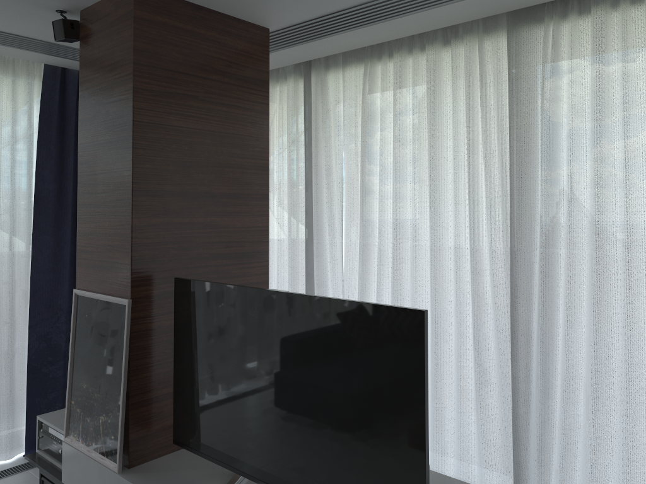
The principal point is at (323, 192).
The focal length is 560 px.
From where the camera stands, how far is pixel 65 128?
12.4 ft

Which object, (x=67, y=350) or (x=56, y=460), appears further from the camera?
(x=67, y=350)

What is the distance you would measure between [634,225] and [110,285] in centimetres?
231

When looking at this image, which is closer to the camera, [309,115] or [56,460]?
[56,460]

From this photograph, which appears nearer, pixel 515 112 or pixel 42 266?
pixel 515 112

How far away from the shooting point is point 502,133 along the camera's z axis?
2.84m

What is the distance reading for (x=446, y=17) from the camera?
9.22 feet

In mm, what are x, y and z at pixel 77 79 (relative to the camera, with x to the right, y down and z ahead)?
(-1704, -788, 3874)

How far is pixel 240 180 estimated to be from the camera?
2.80 metres

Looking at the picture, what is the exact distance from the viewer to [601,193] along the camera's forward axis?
2.48 metres

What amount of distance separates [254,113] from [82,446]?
175 cm

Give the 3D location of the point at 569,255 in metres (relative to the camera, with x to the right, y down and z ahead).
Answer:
(1.14, 0.29, 2.58)

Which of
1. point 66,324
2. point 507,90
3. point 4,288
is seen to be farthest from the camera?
point 66,324

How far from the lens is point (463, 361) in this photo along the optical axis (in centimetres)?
296

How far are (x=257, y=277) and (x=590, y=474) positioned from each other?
178cm

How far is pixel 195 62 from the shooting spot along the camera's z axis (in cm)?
261

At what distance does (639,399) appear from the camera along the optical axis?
240 centimetres

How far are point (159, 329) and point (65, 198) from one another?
1.77m

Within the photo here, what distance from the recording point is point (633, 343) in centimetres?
241

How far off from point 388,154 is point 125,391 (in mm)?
1913

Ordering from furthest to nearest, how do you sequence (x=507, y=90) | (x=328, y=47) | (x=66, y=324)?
(x=66, y=324)
(x=328, y=47)
(x=507, y=90)

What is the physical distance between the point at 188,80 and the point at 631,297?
220 centimetres

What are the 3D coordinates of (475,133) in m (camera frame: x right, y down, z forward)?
(0.81, -0.31, 2.94)
